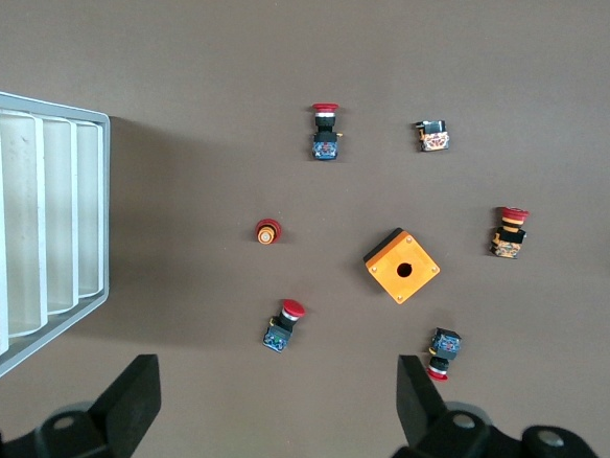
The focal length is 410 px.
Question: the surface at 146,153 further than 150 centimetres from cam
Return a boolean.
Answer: False

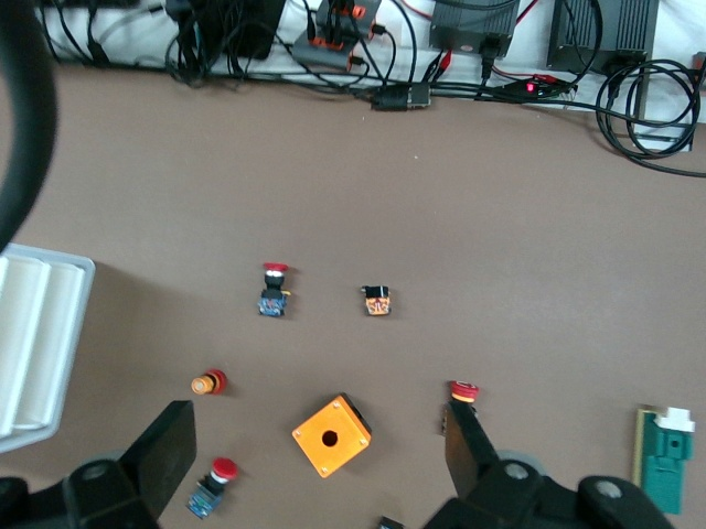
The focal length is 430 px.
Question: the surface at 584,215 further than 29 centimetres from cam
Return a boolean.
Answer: True

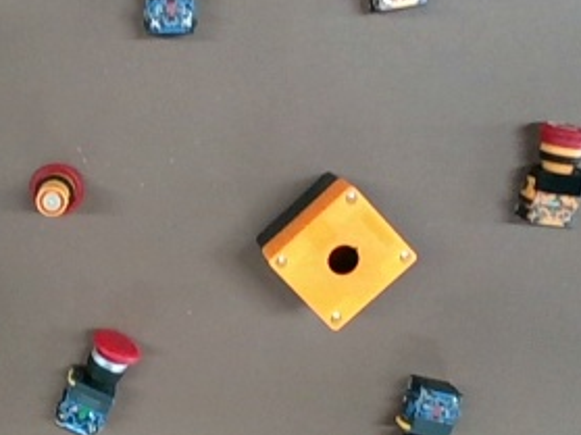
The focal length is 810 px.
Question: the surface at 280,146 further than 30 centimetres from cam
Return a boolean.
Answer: True

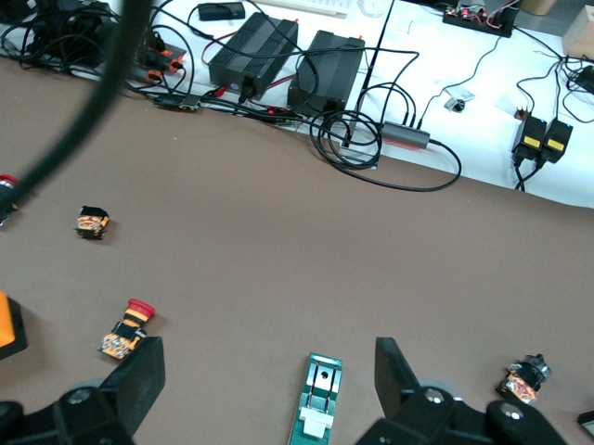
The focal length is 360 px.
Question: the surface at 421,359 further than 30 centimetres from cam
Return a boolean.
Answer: True

